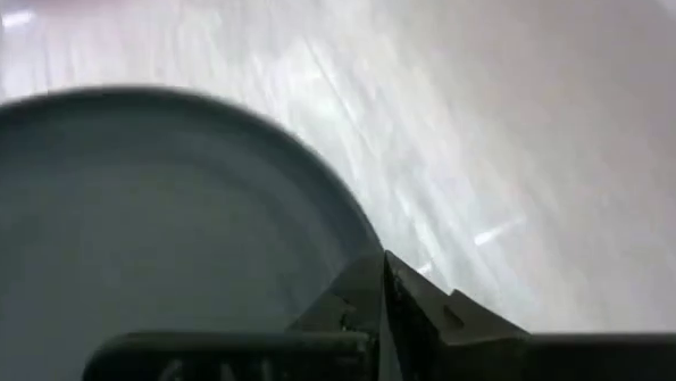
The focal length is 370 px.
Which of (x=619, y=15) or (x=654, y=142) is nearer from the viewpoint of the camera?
(x=654, y=142)

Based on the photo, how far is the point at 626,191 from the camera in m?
0.137

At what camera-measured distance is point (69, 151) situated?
160 mm

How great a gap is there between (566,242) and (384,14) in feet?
0.449

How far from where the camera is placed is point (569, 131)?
0.489 feet

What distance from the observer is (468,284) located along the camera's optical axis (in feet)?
0.442

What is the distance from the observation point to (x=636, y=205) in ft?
0.441

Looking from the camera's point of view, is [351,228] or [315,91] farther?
[315,91]

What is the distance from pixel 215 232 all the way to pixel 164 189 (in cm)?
3.0

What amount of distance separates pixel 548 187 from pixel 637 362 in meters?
0.122

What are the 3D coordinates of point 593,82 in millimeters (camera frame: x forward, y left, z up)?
(155, -109, 46)

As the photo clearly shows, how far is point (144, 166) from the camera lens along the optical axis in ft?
0.511

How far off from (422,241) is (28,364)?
0.506ft

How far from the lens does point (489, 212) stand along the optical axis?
0.143 metres

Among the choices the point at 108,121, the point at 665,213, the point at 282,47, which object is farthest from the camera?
the point at 282,47

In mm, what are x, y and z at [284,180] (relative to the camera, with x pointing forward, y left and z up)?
(150, 22, 4)

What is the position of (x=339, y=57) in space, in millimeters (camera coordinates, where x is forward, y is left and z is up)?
(183, -1, 66)

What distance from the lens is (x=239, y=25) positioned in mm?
203

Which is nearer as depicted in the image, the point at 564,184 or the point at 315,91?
the point at 564,184

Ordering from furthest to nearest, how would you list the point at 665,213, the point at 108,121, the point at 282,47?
the point at 282,47 > the point at 108,121 > the point at 665,213

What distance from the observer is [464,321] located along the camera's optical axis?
6.1 cm

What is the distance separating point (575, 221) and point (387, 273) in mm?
91

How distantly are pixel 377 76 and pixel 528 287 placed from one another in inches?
4.38
